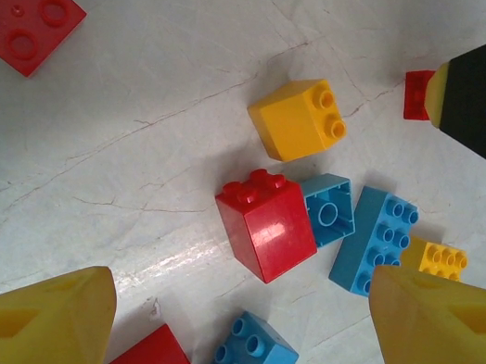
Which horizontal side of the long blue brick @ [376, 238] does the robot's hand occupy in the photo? left
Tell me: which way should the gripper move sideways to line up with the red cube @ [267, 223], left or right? right
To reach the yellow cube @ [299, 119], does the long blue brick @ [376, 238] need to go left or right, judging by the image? left
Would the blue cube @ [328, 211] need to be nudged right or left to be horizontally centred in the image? left
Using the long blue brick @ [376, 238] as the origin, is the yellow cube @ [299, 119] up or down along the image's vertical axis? up
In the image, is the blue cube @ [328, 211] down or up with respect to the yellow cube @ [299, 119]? down
